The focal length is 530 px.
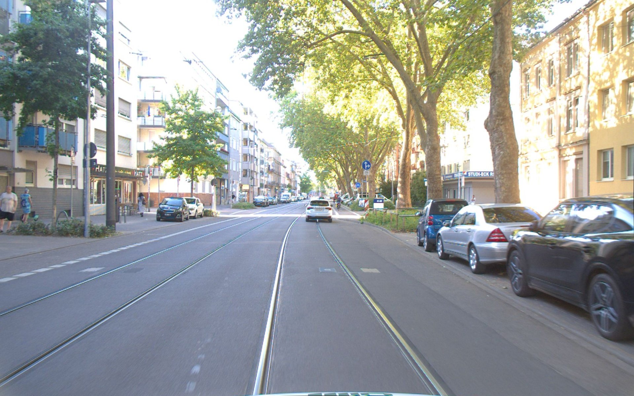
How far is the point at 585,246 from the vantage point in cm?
670

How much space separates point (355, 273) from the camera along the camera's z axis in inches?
432

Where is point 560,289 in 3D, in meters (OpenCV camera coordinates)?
(3.28, 1.24, 7.34)

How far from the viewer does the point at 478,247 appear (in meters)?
11.2

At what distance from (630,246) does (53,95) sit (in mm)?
18950

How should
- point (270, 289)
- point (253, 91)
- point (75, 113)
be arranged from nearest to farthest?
1. point (270, 289)
2. point (75, 113)
3. point (253, 91)

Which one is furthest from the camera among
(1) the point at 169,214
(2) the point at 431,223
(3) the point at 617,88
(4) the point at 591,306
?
(1) the point at 169,214

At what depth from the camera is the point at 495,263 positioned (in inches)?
449

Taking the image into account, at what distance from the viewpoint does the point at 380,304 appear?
7726mm

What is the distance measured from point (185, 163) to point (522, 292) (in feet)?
126

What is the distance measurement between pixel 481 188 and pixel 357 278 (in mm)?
51516

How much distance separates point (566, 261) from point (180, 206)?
96.1ft

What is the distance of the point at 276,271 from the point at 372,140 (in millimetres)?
60287

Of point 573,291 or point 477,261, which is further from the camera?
point 477,261

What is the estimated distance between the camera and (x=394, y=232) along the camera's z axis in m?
24.9

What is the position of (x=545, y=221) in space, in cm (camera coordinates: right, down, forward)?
(338, 39, 810)

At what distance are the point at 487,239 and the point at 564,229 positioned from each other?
3561 mm

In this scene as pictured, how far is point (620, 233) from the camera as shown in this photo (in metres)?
6.10

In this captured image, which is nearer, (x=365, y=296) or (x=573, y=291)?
(x=573, y=291)

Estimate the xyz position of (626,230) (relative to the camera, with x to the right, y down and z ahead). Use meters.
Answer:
(3.43, 0.39, 6.01)

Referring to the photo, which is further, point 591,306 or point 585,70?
point 585,70

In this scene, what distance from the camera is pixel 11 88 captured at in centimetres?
1898

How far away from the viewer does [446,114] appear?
4826cm
